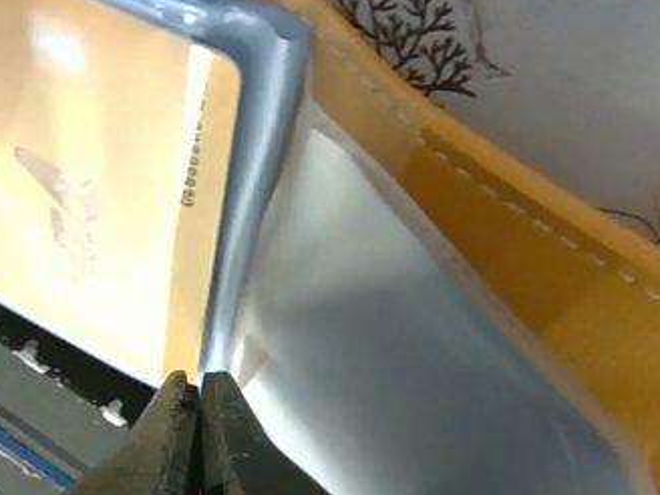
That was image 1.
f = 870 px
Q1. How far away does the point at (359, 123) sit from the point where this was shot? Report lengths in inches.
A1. 4.0 inches

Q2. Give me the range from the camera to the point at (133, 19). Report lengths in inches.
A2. 4.2 inches

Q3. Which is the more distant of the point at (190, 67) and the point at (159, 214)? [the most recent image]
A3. the point at (159, 214)

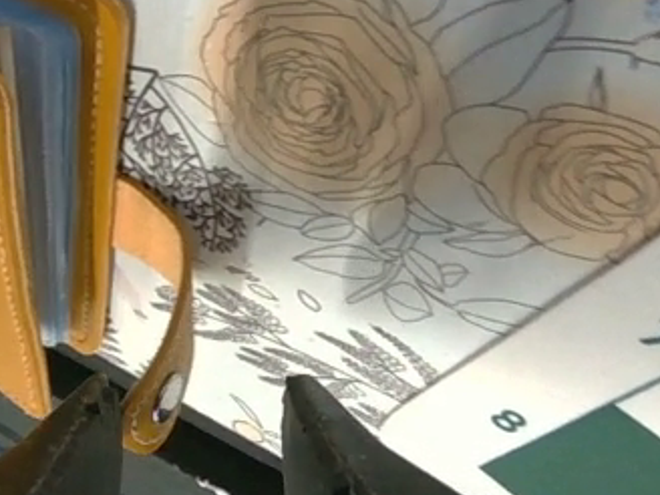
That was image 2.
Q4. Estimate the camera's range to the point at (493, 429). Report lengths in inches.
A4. 6.6 inches

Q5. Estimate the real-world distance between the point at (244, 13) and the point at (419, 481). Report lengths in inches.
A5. 2.8 inches

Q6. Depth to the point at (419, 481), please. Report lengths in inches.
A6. 3.8 inches

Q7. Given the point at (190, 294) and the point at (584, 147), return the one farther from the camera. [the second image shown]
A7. the point at (190, 294)

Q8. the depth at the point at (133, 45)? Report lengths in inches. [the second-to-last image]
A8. 4.3 inches

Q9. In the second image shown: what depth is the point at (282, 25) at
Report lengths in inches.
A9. 5.0 inches

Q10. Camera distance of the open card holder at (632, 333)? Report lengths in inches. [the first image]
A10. 3.7 inches

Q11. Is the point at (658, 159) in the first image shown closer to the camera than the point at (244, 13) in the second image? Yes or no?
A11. yes

